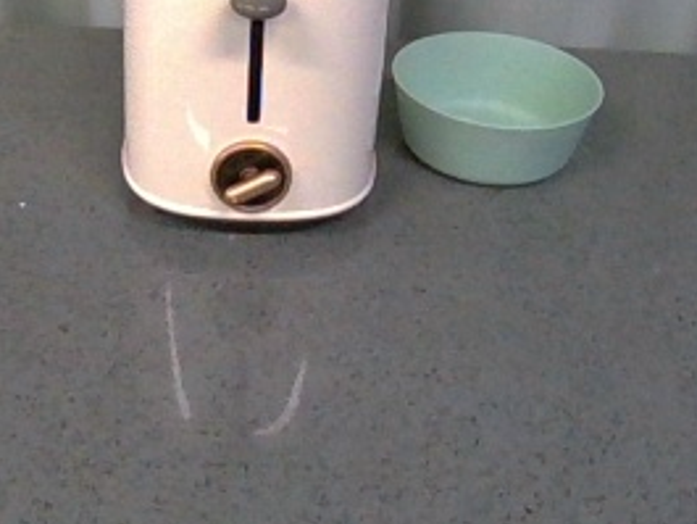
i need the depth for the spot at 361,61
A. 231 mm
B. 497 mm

B

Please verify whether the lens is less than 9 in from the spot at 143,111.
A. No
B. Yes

A

